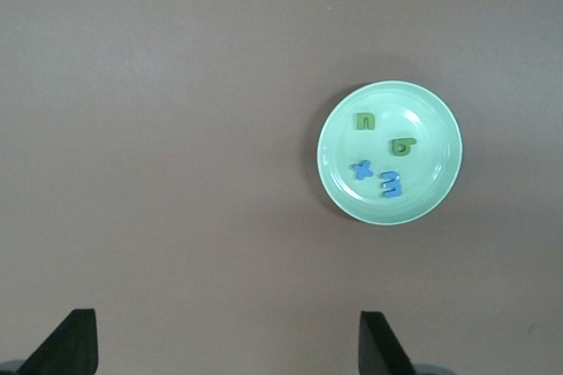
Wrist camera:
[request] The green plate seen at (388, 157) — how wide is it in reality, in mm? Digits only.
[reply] 199
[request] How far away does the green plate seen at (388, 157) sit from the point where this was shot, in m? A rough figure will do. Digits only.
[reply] 0.63
